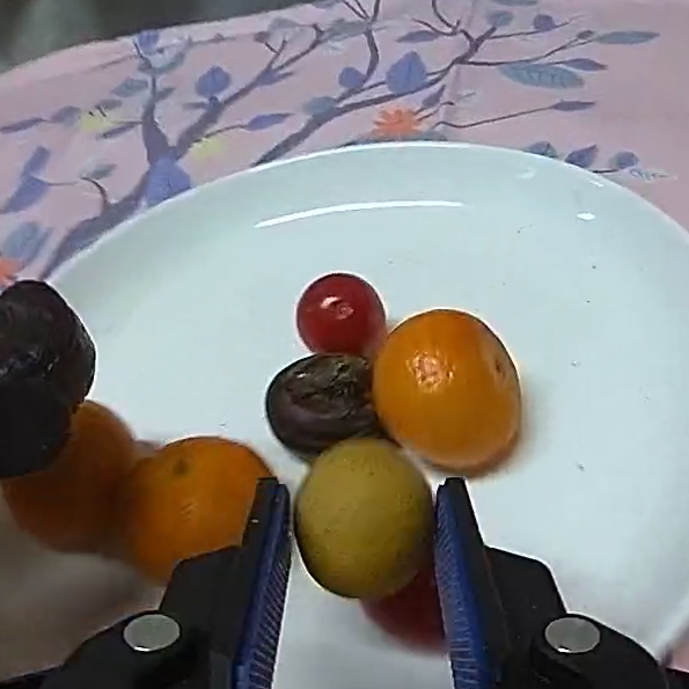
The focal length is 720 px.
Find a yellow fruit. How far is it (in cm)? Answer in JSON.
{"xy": [365, 517], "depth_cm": 11.5}
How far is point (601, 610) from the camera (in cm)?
14.6
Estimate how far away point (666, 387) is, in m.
0.193
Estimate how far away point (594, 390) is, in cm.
20.7
